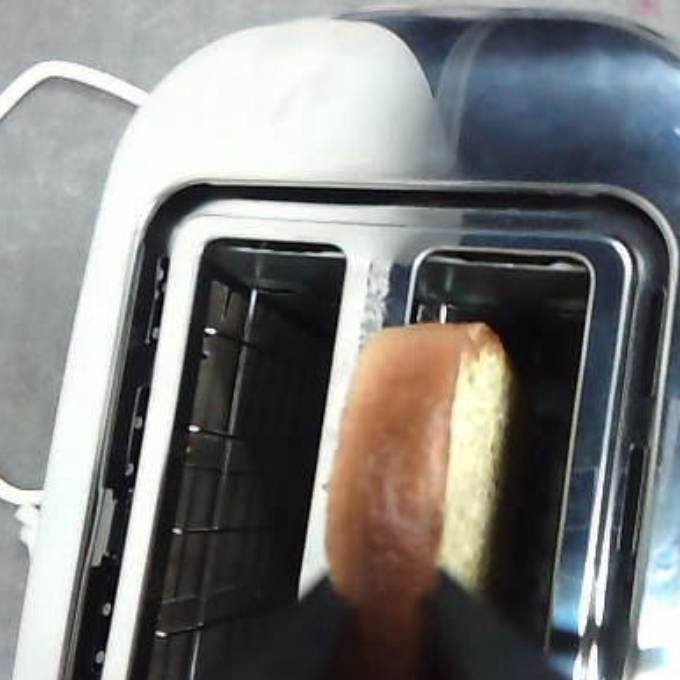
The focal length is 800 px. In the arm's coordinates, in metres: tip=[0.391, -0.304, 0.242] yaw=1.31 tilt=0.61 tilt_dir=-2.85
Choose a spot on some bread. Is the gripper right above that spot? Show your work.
Bread: at (417, 466)
Where the gripper would land: (392, 614)
Gap right in the picture ~ 0.011 m
Gap up in the picture ~ 0.022 m
Picture right, in the arm's axes = (cos(yaw), sin(yaw)) = (cos(1.31), sin(1.31)) = (0.258, 0.966)
Picture up, in the arm's axes = (-sin(yaw), cos(yaw)) = (-0.966, 0.258)
Move = gap right * picture right + gap up * picture up = 0.011 * (0.258, 0.966) + 0.022 * (-0.966, 0.258) = (-0.018, 0.016) m
Goal = tip + move = (0.391, -0.304) + (-0.018, 0.016) = (0.373, -0.288) m
Length of the move = sqrt((-0.018)**2 + 0.016**2) = 0.024 m
Lined up (within 0.02 m)? 0.024 >= 0.02, so no
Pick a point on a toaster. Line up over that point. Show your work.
Toaster: at (535, 174)
Where the gripper would land: (392, 614)
Gap right in the picture ~ 0.018 m
Gap up in the picture ~ 0.087 m
Picture right, in the arm's axes = (cos(yaw), sin(yaw)) = (cos(1.31), sin(1.31)) = (0.258, 0.966)
Picture up, in the arm's axes = (-sin(yaw), cos(yaw)) = (-0.966, 0.258)
Move = gap right * picture right + gap up * picture up = 0.018 * (0.258, 0.966) + 0.087 * (-0.966, 0.258) = (-0.079, 0.040) m
Goal = tip + move = (0.391, -0.304) + (-0.079, 0.040) = (0.312, -0.264) m
Length of the move = sqrt((-0.079)**2 + 0.040**2) = 0.089 m
Lined up already (within 0.02 m)? 0.089 >= 0.02, so no
